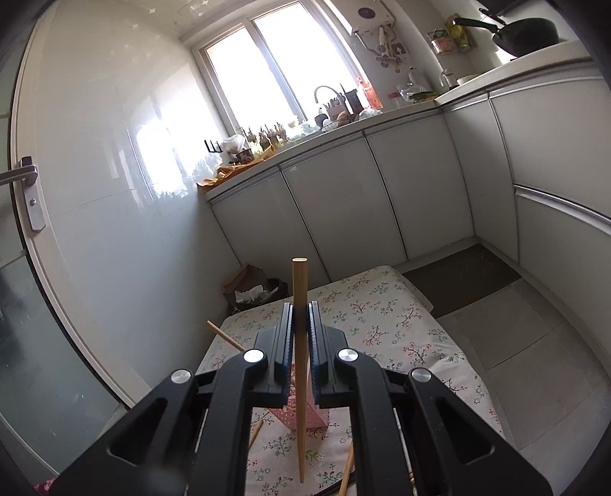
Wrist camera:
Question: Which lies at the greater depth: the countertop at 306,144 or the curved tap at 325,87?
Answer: the curved tap

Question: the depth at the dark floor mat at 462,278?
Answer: The dark floor mat at 462,278 sits about 0.856 m away.

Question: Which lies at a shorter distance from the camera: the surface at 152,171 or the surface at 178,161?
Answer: The nearer one is the surface at 152,171.

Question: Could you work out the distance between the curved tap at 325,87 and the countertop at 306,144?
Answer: Looks like 0.813 m.

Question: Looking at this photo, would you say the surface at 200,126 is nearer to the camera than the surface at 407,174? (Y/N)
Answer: N

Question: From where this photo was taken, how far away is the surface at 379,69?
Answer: Its depth is about 1.126 m.

